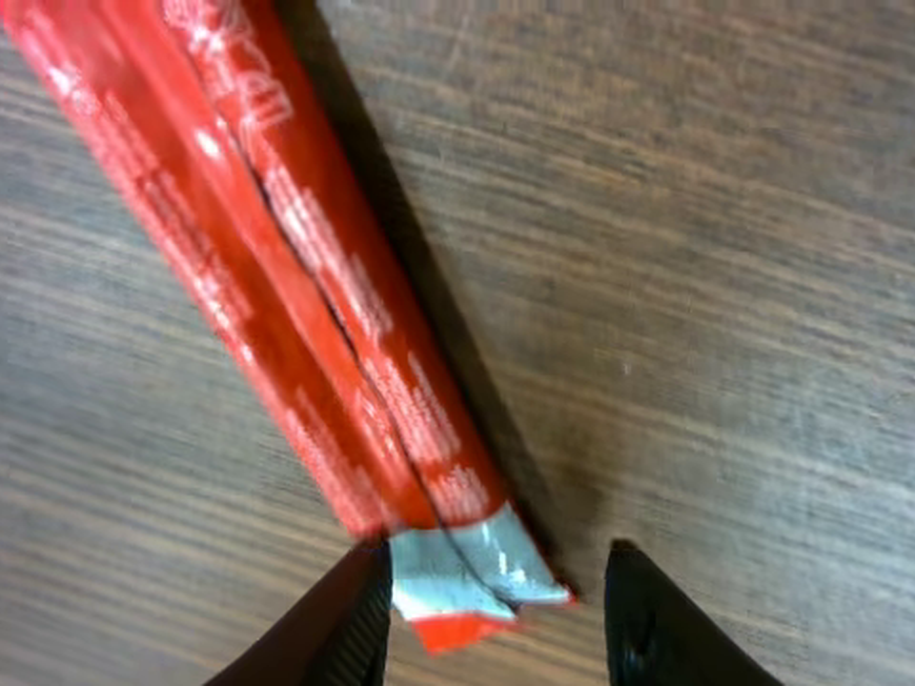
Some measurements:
Q: how far are the fingertips from the red snack packet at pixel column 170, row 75? Answer: 3.1 inches
